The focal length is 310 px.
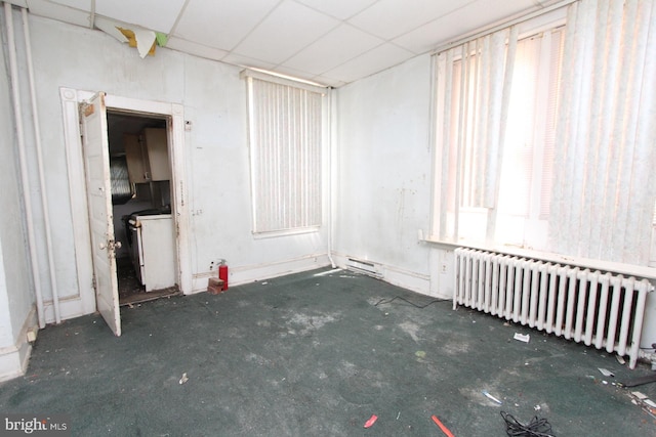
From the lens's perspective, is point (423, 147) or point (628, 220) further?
point (423, 147)

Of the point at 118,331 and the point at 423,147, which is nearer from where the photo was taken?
the point at 118,331

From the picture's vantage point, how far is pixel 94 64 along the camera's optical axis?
3029mm

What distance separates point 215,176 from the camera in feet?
12.7

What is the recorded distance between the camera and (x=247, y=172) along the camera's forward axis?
4113 mm

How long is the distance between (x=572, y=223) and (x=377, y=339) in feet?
6.25

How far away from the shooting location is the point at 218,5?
2.54m

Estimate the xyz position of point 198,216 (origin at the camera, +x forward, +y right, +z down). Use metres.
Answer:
(3.78, -1.60, -0.03)

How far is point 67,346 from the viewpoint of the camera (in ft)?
8.37

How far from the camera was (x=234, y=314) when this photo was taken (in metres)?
3.21

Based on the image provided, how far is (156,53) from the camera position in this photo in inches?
132

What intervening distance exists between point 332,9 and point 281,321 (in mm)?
2889

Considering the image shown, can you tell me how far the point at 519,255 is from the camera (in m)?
2.82

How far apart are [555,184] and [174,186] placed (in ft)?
12.8

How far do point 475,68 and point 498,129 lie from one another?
700 millimetres

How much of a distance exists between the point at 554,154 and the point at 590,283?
3.65 feet

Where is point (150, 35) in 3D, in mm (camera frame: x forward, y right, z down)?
(3010, -1750, -1805)

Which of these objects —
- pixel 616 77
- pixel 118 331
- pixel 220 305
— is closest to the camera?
pixel 616 77

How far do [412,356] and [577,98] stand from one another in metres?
2.47

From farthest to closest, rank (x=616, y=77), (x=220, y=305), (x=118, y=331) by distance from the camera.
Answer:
(x=220, y=305)
(x=118, y=331)
(x=616, y=77)

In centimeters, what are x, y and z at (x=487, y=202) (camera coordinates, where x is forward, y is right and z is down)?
(307, 160, -16)

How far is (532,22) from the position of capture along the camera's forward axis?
272cm
